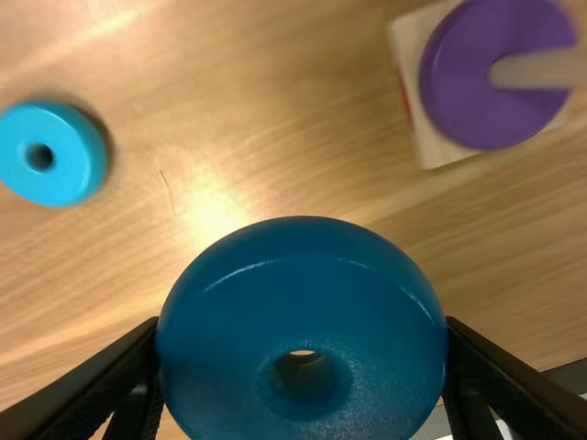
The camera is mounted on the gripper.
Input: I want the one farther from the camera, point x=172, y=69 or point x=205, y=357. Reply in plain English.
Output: Point x=172, y=69.
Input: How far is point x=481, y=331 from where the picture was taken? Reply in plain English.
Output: Close to 271 mm.
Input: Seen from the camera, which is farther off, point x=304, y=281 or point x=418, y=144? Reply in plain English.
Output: Point x=418, y=144 is the farther one.
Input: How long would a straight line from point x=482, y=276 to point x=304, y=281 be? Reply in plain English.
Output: Roughly 229 mm.
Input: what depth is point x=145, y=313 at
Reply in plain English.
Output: 260 mm or so.
